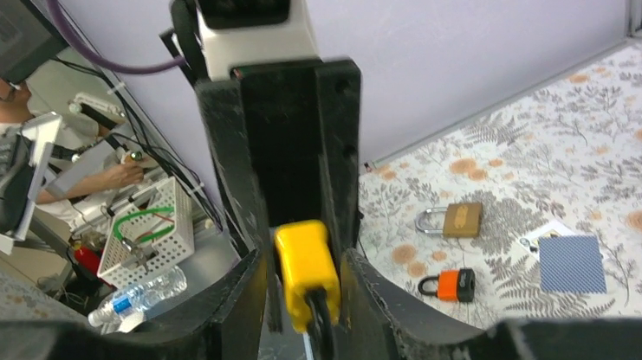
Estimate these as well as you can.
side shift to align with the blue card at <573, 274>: right: 32.3 centimetres
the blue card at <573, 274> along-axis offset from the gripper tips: 14.5 centimetres
